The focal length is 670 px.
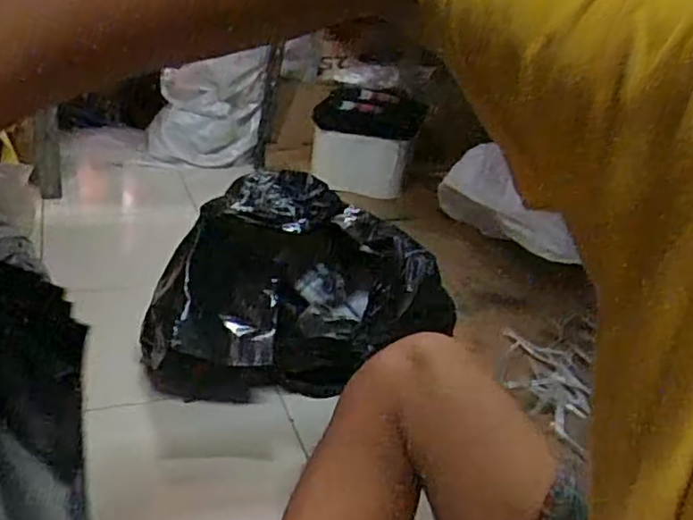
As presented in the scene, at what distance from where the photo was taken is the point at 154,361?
2.725ft

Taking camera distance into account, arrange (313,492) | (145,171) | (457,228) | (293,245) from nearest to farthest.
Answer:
(313,492), (293,245), (457,228), (145,171)

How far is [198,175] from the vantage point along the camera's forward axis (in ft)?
5.440

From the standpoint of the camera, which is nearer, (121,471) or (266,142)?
(121,471)

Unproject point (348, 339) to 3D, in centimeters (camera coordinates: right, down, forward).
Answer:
(0.3, 10.0, 84.2)

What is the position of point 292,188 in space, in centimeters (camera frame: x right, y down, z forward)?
(-8.5, -11.2, 105.1)

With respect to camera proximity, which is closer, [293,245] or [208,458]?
[208,458]

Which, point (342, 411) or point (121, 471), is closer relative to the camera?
point (342, 411)

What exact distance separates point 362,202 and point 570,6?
136.4 cm

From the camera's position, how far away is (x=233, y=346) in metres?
0.792

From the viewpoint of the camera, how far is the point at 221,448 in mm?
803

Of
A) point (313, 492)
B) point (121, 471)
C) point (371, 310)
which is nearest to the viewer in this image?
point (313, 492)

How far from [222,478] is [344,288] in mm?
358

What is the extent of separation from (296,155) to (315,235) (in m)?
0.772

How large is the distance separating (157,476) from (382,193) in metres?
1.062

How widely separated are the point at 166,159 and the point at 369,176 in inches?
19.45

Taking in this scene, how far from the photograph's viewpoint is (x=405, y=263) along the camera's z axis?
92.3 centimetres

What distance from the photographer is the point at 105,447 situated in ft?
2.503

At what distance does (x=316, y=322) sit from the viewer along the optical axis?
836 mm

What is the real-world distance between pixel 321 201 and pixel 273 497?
45.2 centimetres

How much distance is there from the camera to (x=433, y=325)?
2.962ft

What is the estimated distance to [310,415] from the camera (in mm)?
906

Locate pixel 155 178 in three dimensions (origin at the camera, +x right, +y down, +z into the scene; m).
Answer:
(-0.466, -0.200, 1.629)
